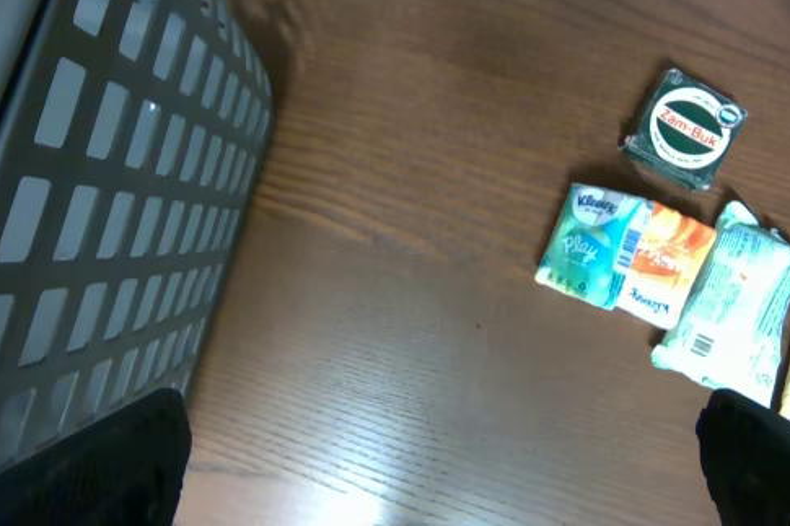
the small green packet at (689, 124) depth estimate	36.0 centimeters
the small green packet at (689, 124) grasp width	6.2 centimeters
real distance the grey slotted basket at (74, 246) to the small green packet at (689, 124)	35.6 centimeters
